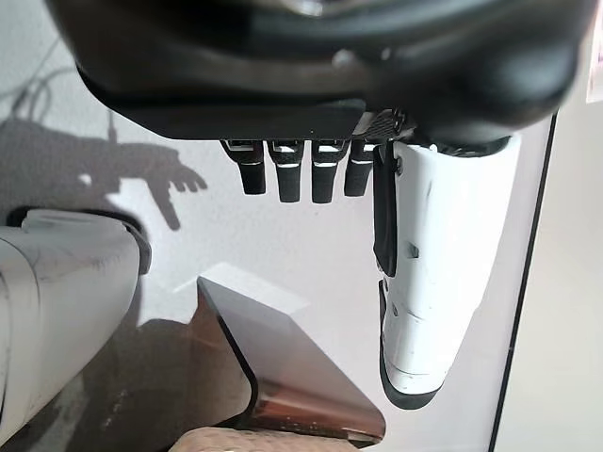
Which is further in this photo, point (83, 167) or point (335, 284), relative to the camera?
point (335, 284)

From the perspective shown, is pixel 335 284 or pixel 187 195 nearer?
pixel 187 195

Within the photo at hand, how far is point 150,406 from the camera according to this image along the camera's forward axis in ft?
2.02

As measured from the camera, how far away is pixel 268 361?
43.4 cm

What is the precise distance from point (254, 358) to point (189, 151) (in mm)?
441

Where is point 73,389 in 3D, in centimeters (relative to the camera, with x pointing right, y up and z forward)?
(-41.8, -29.7, 54.5)

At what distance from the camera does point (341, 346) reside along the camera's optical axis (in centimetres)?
93.4

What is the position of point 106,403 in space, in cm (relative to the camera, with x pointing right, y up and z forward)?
(-37.8, -33.9, 57.4)

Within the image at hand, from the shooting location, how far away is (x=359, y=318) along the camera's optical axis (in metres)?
0.98

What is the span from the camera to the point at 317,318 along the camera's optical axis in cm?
87.7

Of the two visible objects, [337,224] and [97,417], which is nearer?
[97,417]

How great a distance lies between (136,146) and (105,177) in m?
0.08

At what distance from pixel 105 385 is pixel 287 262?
1.465 ft

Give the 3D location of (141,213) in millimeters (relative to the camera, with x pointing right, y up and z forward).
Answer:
(-326, 17, 599)

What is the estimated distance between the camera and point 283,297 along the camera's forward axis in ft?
2.64

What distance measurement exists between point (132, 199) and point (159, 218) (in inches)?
2.41

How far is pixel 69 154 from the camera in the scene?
1.735ft

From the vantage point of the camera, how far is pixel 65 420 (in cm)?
53.7

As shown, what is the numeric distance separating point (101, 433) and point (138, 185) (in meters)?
0.47

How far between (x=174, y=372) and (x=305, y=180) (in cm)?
53.8

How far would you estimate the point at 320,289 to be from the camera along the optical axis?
881mm
